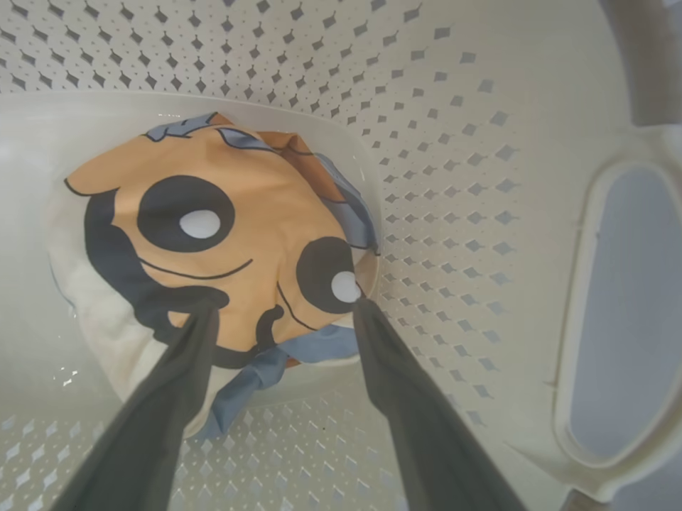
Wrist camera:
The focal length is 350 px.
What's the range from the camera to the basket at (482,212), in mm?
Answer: 152
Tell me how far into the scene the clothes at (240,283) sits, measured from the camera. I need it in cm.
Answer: 14.9
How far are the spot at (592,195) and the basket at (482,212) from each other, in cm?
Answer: 4.0
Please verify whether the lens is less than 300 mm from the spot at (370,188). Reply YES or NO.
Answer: YES
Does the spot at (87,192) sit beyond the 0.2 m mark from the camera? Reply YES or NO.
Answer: NO
